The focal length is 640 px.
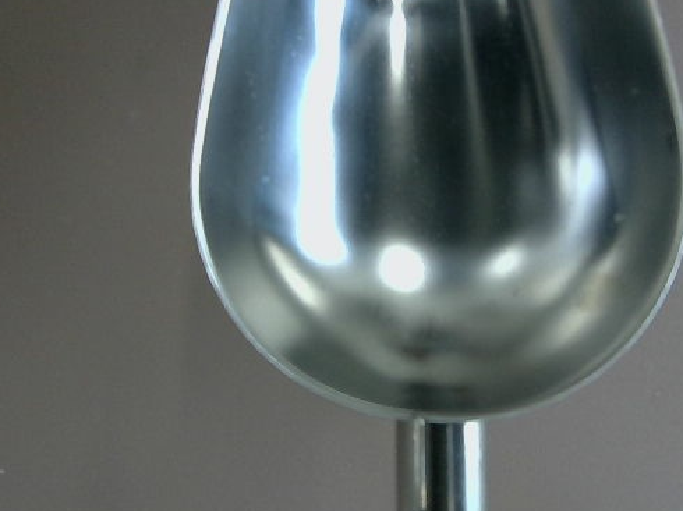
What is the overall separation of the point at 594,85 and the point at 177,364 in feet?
0.73

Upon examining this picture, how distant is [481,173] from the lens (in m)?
0.14

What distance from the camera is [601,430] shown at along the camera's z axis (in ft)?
1.04

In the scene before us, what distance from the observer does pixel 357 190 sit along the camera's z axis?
0.14 m

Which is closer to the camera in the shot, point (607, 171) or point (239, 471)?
point (607, 171)

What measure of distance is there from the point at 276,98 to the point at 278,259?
0.04 metres

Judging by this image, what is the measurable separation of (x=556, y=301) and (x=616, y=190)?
0.102ft

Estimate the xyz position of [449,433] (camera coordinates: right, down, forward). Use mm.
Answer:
(19, 31, 111)

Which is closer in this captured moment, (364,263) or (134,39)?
(364,263)

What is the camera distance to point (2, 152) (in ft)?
0.90

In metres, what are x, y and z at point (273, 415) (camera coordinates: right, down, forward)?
(-0.032, 0.076, 0.311)

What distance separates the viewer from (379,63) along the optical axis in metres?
0.14

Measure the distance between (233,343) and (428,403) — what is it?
0.619 ft

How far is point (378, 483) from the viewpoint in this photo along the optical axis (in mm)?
322

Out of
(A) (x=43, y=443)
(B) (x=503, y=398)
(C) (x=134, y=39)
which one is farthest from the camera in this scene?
(A) (x=43, y=443)

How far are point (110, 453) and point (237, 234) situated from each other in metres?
0.22

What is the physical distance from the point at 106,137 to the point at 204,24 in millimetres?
62

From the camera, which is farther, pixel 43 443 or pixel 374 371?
pixel 43 443

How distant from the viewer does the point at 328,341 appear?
13.6 centimetres

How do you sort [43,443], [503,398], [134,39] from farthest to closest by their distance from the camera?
[43,443]
[134,39]
[503,398]

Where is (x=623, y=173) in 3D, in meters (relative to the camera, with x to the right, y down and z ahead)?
(0.067, -0.020, 0.149)

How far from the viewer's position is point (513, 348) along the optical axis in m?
0.14

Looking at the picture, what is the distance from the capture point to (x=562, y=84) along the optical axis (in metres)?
0.15
